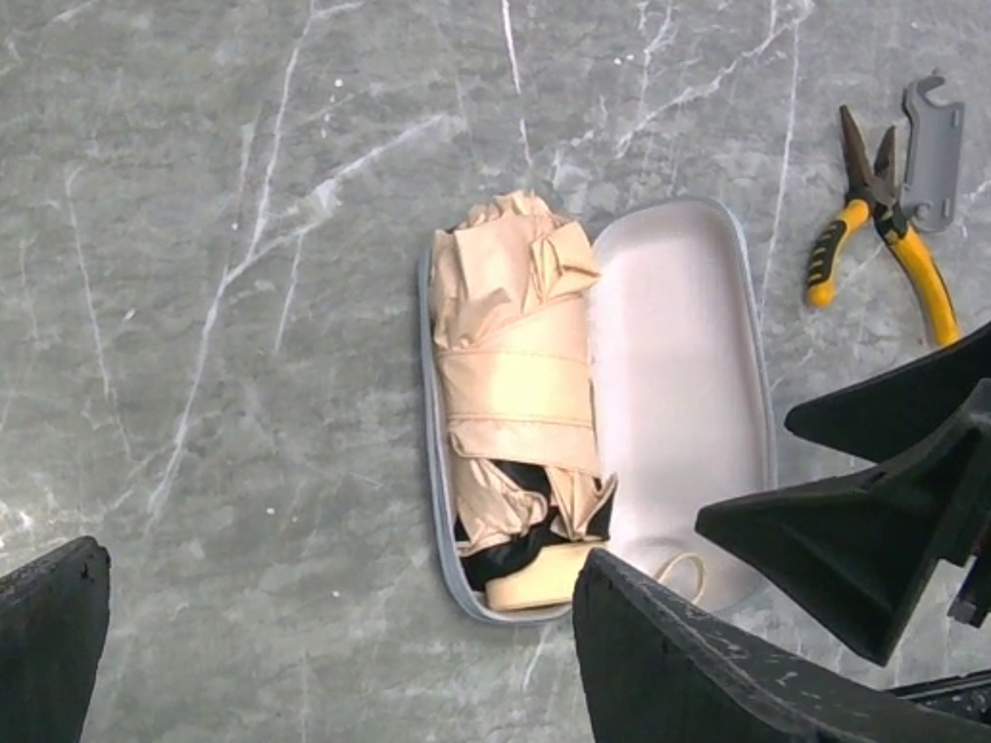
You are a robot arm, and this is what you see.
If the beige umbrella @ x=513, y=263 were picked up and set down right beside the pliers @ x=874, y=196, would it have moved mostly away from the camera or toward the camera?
Away from the camera
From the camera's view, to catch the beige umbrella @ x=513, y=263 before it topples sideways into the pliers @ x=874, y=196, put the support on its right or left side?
Right
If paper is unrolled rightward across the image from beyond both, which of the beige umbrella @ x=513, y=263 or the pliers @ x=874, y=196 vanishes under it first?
The beige umbrella
